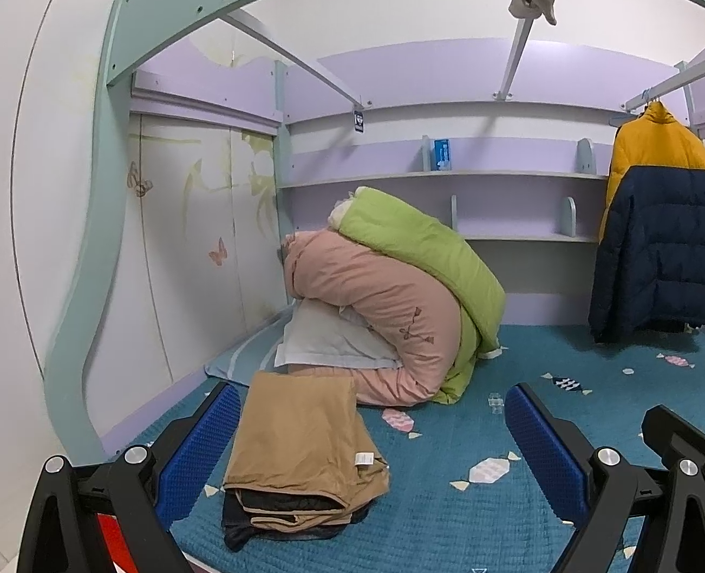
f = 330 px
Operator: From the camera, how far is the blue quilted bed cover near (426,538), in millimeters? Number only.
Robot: 438
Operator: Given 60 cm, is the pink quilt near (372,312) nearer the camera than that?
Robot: No
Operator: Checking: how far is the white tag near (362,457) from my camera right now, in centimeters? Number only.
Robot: 50.3
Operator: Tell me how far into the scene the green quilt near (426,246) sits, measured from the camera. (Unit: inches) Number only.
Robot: 35.9
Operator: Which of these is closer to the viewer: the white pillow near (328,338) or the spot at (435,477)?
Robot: spot at (435,477)
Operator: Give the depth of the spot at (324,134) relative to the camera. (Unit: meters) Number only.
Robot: 1.355
